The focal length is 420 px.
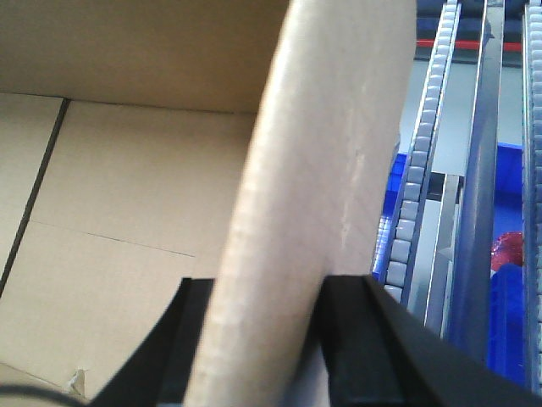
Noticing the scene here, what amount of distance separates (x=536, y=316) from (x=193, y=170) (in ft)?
1.330

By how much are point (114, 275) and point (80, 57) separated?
18.0cm

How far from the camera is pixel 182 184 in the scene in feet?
1.202

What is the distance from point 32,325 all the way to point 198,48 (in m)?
0.290

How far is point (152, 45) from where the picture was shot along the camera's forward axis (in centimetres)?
27.8

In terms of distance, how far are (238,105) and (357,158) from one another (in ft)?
0.753

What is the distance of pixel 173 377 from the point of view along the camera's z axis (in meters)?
0.072

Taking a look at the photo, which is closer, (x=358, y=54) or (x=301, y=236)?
(x=301, y=236)

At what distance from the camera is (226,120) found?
0.371 meters

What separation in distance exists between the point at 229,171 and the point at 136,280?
0.120 meters

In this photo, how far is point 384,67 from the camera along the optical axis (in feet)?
0.515

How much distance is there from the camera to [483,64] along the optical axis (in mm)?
769

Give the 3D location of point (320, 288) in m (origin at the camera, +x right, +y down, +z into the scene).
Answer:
(0.013, 0.025, 0.106)

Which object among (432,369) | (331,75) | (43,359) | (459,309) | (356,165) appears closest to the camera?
(432,369)

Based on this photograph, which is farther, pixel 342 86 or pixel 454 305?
pixel 454 305

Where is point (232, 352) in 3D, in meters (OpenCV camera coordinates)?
(-0.006, 0.027, 0.069)

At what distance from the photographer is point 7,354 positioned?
0.378m

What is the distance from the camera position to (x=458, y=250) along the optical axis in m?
0.505

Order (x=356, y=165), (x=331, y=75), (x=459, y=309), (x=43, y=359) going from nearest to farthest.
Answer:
(x=331, y=75) < (x=356, y=165) < (x=43, y=359) < (x=459, y=309)

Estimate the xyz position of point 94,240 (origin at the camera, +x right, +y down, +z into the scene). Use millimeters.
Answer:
(-158, 46, 379)

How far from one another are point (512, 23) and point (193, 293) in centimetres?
116.6

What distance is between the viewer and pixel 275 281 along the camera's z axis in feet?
0.251

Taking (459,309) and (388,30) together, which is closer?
(388,30)
